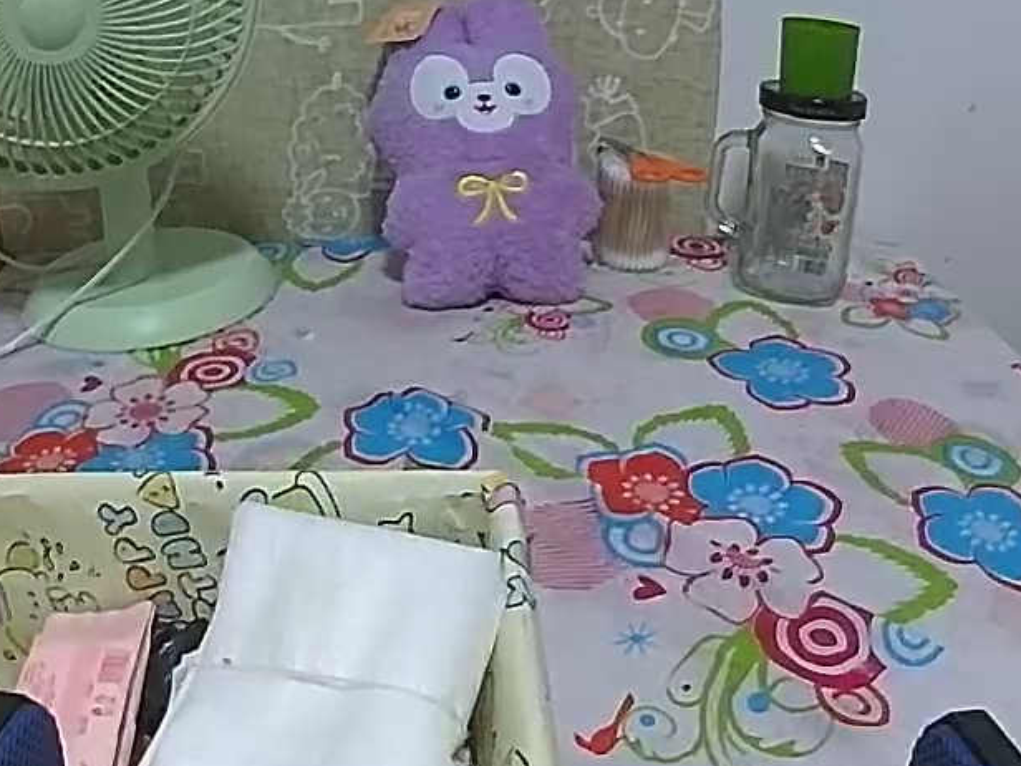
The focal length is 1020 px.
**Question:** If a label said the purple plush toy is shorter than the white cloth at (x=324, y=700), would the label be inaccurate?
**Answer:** yes

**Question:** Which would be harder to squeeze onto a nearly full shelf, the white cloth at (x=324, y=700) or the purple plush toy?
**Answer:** the purple plush toy

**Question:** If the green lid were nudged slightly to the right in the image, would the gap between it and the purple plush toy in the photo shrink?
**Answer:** no

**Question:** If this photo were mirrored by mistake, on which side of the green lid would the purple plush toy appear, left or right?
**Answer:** right

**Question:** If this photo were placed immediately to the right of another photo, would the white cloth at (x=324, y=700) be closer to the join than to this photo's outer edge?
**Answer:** yes

